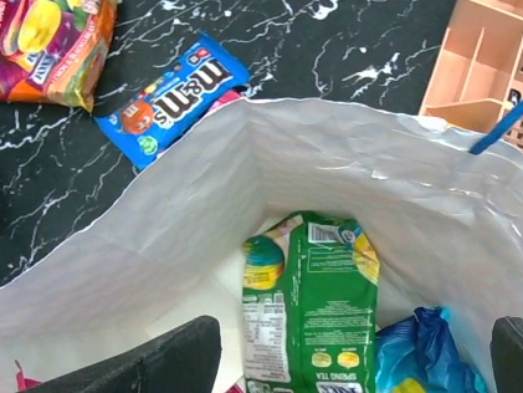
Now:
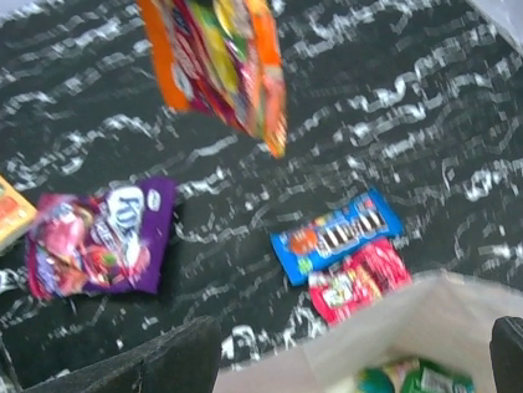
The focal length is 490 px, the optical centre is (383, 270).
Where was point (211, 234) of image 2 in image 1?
[24, 136]
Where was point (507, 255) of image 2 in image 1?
[374, 77]
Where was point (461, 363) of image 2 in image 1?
[342, 207]
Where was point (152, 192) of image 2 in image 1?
out of view
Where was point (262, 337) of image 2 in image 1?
hidden
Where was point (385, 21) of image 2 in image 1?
out of view
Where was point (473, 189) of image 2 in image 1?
[320, 6]
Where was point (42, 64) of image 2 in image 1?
out of view
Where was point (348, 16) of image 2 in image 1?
out of view
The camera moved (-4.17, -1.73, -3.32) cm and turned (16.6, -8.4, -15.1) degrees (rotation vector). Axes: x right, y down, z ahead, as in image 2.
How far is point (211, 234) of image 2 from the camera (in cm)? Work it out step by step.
Match in image 1: (24, 136)
Lens distortion: too large to triangulate
Depth by eye ≈ 54.0 cm
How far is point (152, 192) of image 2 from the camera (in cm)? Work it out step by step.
Match in image 1: out of view, so can't triangulate
Depth by eye ≈ 52.2 cm
